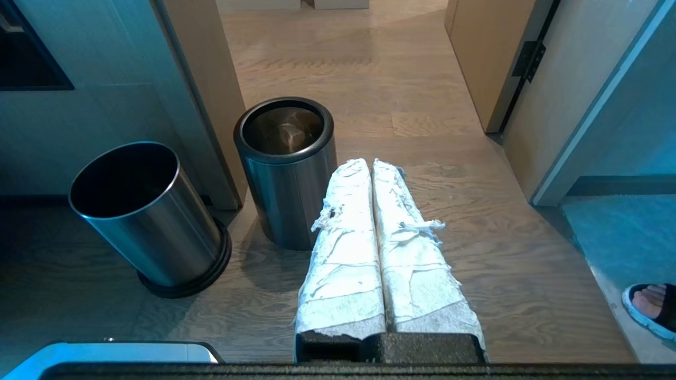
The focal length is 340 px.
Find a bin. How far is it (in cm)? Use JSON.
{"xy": [285, 143], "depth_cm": 78.3}
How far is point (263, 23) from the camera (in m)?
1.71
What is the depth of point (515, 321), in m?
0.74
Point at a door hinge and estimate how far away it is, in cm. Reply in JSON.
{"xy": [534, 49], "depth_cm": 90.1}
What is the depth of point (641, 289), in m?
0.78
